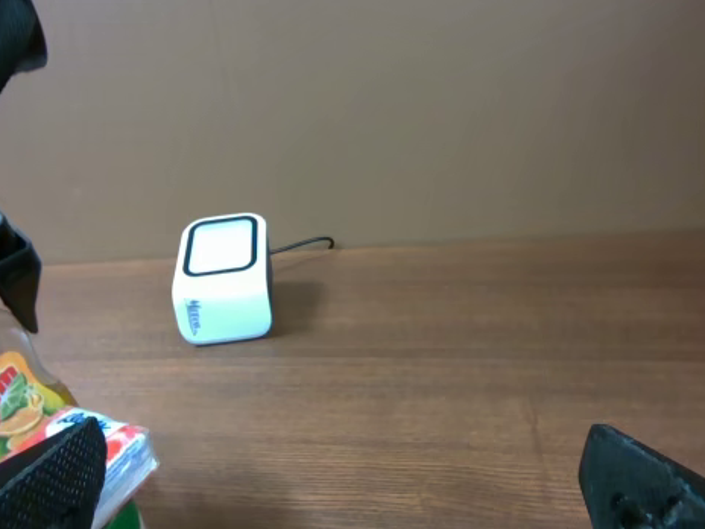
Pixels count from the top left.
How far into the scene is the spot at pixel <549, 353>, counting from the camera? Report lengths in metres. Looks like 0.404 m.
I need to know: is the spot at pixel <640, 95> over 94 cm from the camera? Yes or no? No
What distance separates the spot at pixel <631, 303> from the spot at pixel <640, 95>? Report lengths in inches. Somewhere around 9.0 in.
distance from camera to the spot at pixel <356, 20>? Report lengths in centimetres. Its depth is about 51.8 cm.
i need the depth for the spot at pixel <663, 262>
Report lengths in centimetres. Around 52.0 cm.
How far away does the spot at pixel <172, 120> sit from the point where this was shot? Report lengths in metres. Looks like 0.590 m.
